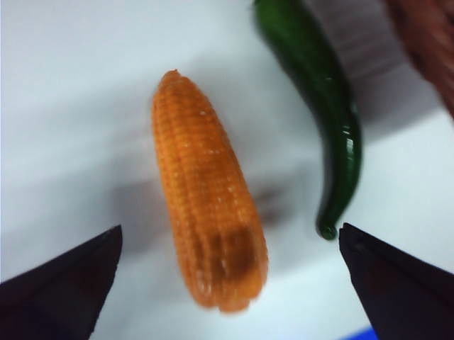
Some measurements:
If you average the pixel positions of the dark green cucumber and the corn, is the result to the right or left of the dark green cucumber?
Left.
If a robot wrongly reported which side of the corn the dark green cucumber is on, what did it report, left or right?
Left.
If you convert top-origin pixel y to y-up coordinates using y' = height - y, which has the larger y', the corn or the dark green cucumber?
The dark green cucumber.
